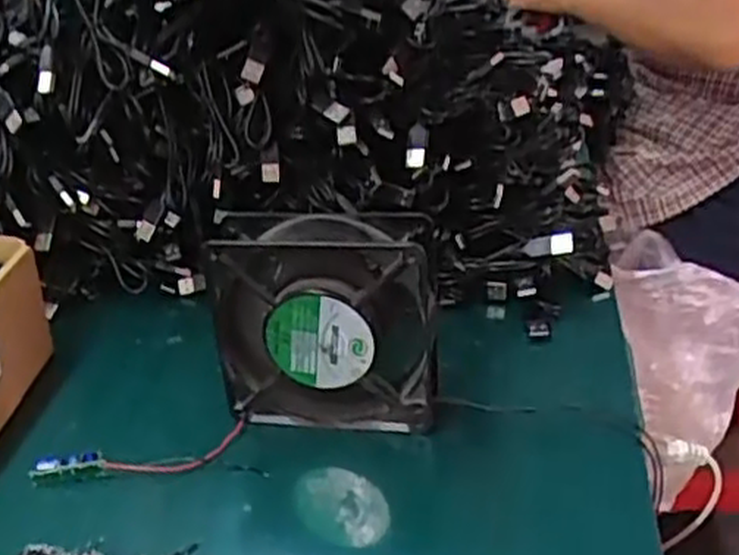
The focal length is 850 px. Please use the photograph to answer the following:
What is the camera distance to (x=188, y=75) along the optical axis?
563 millimetres

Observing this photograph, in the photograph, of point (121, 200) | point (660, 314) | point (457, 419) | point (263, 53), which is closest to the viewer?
point (457, 419)

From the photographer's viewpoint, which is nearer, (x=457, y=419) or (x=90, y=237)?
(x=457, y=419)

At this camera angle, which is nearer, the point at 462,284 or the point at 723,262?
the point at 462,284

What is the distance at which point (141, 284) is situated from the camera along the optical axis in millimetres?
612

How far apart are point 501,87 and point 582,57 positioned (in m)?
0.490

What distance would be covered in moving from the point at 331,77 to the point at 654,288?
43.5cm

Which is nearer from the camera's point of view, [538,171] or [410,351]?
[410,351]

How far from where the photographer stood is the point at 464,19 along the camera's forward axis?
23.09 inches

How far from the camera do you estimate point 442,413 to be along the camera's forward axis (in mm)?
471

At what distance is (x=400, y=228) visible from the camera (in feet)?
1.491

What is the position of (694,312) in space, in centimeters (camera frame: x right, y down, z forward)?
(31.5, 3.4, 84.2)

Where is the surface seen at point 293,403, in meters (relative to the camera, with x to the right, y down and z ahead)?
(-0.044, 0.073, 0.487)

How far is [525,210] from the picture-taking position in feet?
1.983

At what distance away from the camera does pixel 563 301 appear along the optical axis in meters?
0.577

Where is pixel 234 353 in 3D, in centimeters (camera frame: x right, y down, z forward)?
(-7.7, 4.3, 47.8)

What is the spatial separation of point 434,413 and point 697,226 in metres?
0.680

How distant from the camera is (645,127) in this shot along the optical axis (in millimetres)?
1074

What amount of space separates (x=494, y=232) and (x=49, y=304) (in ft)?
1.079

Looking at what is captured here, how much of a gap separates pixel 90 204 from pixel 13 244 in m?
0.087

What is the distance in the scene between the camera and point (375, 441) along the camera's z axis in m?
0.489

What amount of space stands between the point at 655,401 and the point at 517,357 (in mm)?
391

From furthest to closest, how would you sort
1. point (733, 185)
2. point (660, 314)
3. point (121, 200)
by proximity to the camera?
point (733, 185)
point (660, 314)
point (121, 200)
